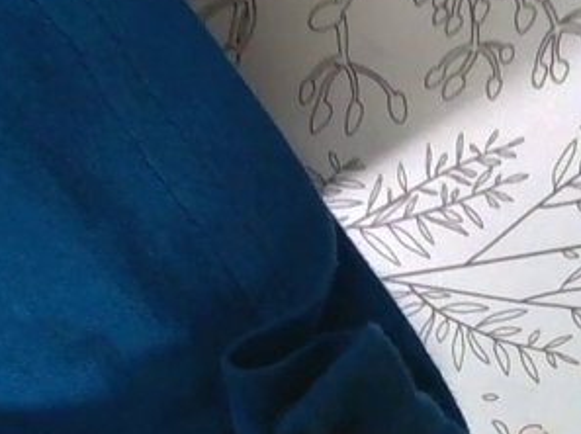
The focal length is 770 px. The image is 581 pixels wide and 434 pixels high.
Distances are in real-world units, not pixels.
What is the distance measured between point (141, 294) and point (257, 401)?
0.029 metres

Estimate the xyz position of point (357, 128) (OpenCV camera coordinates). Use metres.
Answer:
(0.011, -0.015, 0.129)

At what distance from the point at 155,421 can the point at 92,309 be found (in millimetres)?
25

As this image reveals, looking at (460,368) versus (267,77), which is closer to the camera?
(267,77)

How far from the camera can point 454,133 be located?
129 millimetres

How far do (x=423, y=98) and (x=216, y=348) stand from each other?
0.057 meters

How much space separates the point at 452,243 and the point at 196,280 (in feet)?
0.151

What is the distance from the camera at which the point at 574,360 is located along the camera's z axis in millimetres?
148

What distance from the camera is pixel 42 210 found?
130 millimetres

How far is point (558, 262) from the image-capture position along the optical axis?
139mm

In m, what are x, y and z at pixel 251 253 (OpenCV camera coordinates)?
(-0.007, 0.006, 0.130)

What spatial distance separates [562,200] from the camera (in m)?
0.134

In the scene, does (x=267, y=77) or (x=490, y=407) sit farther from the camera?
(x=490, y=407)

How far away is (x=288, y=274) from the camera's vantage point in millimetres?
130

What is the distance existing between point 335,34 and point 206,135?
27 mm

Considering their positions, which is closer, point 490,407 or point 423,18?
point 423,18

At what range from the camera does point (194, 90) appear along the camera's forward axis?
4.72 inches

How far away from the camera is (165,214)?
0.129 m

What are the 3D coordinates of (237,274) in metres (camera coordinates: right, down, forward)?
(-0.009, 0.010, 0.131)

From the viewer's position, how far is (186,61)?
0.118m

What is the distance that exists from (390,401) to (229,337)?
3.3 centimetres
